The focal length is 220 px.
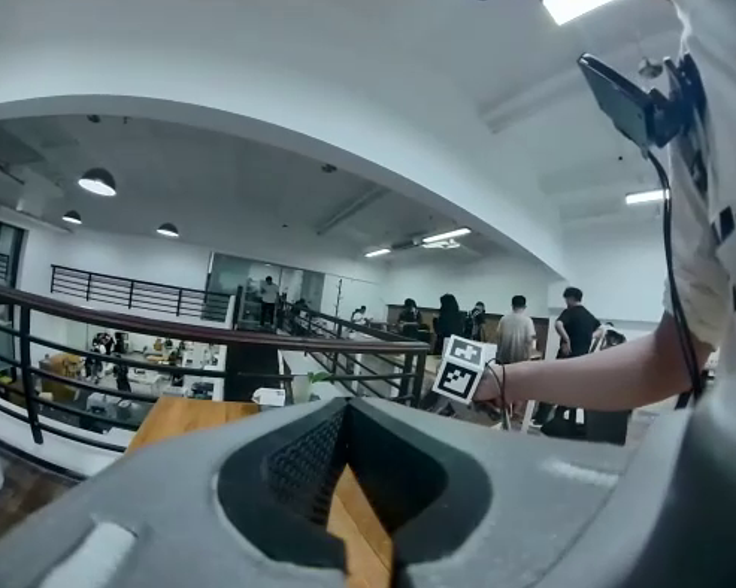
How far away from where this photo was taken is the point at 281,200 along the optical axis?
438.9cm

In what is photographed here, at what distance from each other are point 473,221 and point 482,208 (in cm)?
15.6

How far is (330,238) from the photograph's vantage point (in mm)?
5848

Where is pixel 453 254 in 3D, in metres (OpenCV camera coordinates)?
(2.171, -1.000, 5.548)

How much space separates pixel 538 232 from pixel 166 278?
730.2 centimetres

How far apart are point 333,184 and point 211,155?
213.0cm

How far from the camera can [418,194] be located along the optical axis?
168.5 cm

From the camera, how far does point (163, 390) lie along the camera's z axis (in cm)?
298.5

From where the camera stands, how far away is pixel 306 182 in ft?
12.125

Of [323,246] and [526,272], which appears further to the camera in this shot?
[323,246]

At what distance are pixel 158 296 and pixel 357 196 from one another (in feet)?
16.834

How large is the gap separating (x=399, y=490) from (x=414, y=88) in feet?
7.893

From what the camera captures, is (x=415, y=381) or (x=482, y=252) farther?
(x=482, y=252)

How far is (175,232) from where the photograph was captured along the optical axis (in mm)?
3757

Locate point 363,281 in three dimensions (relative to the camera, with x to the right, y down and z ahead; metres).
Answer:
(-0.118, -0.337, 5.941)

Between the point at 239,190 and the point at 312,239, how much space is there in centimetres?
222.0

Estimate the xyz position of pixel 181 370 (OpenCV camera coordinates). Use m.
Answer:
(-0.929, 0.395, 0.892)

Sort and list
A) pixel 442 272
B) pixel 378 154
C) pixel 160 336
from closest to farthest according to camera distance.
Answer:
pixel 160 336 → pixel 378 154 → pixel 442 272

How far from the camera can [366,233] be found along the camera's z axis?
18.482ft

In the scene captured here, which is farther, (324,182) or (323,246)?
(323,246)

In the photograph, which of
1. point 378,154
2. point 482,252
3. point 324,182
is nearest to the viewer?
point 378,154

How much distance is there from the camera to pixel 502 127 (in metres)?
1.935

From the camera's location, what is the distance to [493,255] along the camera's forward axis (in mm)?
4727
